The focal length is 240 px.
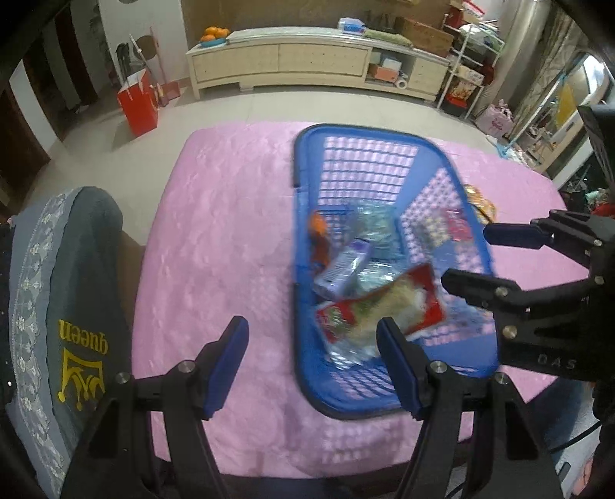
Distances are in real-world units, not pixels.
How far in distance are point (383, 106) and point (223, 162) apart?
1.379 meters

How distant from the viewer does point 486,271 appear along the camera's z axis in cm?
17.5

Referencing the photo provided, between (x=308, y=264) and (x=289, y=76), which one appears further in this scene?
(x=289, y=76)

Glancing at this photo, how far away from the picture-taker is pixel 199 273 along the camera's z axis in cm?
28.7

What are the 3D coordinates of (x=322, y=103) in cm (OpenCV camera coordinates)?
(6.7, -93.7, 122.2)

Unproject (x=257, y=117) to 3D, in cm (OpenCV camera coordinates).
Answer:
(-30.2, -78.3, 112.9)

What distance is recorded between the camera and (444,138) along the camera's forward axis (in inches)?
47.79

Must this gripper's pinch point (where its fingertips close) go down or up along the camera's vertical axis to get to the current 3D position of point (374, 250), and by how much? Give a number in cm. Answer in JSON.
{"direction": "up", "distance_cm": 4.3}

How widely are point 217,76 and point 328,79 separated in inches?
28.61

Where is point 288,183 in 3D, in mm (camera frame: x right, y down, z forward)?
(-35, -116, 358)

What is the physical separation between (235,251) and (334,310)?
152 mm

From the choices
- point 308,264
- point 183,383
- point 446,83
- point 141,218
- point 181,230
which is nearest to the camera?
point 183,383

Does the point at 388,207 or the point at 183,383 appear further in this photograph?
the point at 388,207

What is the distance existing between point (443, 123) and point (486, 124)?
0.473m

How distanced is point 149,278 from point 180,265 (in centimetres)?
5.4

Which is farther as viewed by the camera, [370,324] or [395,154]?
[395,154]

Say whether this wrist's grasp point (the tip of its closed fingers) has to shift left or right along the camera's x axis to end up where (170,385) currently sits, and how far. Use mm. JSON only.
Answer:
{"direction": "left", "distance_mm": 47}

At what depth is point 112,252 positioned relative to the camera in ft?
1.432

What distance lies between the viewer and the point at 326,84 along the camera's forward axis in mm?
1266

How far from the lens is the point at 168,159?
976 millimetres

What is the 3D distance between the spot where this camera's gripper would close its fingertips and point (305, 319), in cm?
1.8

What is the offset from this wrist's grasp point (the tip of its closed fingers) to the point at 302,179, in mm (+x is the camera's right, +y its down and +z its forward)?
(-7, -102, 66)

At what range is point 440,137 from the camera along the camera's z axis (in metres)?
1.210

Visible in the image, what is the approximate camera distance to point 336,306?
0.245 metres

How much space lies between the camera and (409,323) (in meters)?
0.230

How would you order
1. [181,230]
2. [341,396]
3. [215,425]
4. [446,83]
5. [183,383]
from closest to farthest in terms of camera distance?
[183,383] < [341,396] < [215,425] < [181,230] < [446,83]

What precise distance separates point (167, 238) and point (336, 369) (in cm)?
29.5
